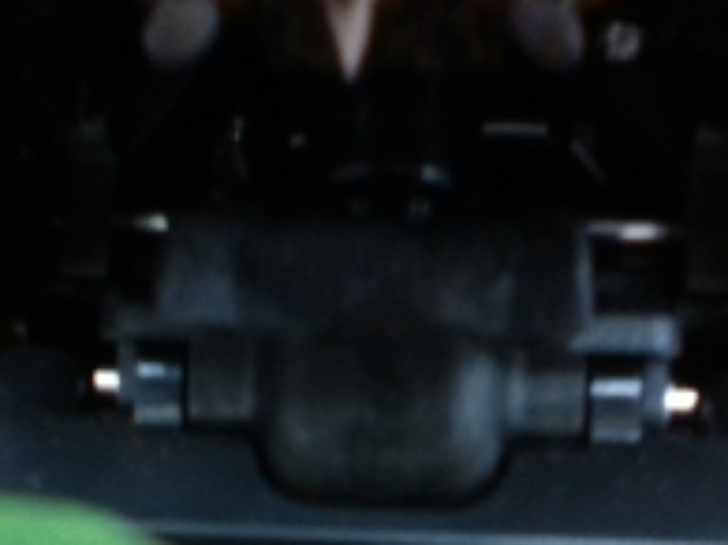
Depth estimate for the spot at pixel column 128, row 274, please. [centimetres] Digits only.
12.5
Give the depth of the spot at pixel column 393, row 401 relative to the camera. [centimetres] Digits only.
10.1
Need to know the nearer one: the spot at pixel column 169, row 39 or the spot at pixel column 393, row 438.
spot at pixel column 169, row 39
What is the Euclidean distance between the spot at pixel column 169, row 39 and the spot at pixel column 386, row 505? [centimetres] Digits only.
4.9
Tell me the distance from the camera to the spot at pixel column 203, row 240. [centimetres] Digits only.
8.3
